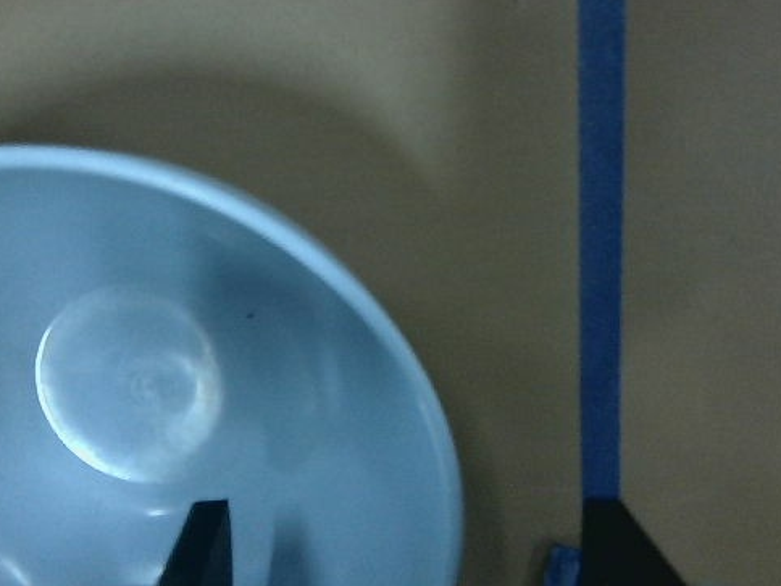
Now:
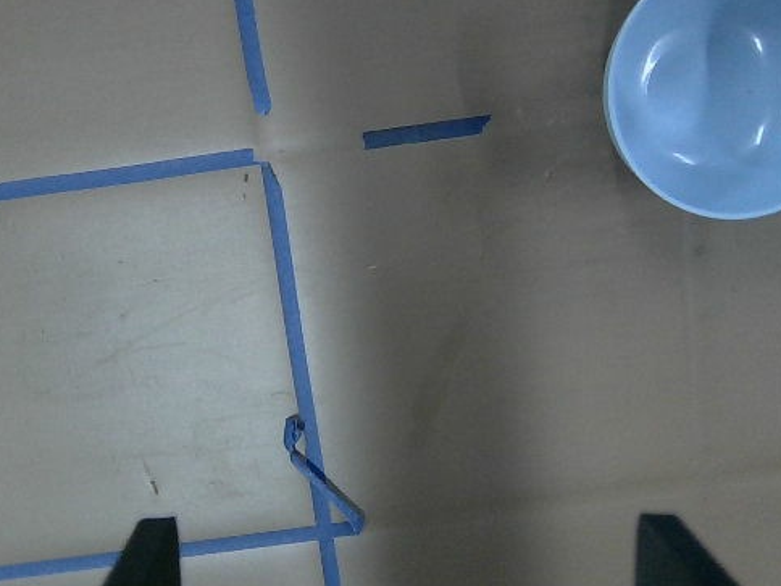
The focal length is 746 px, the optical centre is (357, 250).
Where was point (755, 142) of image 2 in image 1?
out of view
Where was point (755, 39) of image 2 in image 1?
out of view
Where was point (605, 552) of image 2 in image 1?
out of view
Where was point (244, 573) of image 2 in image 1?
out of view
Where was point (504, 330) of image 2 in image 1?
out of view
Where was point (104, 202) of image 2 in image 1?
[120, 2]
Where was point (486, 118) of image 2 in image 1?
out of view
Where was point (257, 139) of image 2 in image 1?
out of view
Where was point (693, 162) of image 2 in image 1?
out of view
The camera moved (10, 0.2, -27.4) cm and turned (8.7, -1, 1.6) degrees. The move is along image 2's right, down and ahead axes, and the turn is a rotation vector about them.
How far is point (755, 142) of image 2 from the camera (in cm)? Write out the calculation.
Same point in image 1: out of view, so can't triangulate
Depth by eye ≈ 41.9 cm
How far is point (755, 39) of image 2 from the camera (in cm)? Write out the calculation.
Same point in image 1: out of view, so can't triangulate
Depth by eye ≈ 41.1 cm
